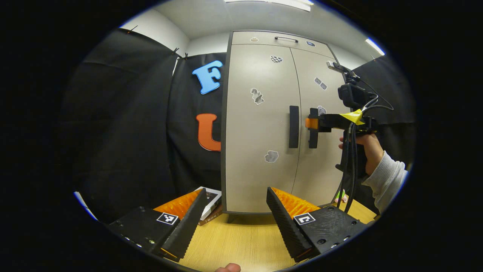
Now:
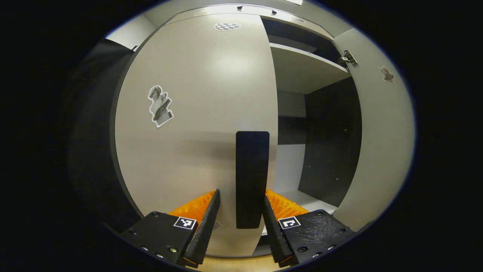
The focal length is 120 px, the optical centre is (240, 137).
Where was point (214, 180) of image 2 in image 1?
[279, 125]
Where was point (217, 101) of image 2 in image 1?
[280, 97]
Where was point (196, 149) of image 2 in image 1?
[273, 113]
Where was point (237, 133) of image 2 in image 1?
[290, 106]
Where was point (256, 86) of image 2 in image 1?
[292, 93]
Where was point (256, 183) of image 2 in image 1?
[295, 121]
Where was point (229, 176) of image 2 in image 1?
[284, 123]
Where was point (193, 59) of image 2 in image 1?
[268, 79]
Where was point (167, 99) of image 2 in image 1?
[261, 94]
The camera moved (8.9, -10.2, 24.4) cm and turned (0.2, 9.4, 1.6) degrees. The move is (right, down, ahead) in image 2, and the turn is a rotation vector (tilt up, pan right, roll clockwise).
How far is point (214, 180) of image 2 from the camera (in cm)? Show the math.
Same point in image 1: (279, 125)
Lens distortion: too large to triangulate
Depth: about 13.2 cm
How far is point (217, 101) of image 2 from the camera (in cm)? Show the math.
Same point in image 1: (280, 97)
Lens distortion: too large to triangulate
Depth: about 12.7 cm
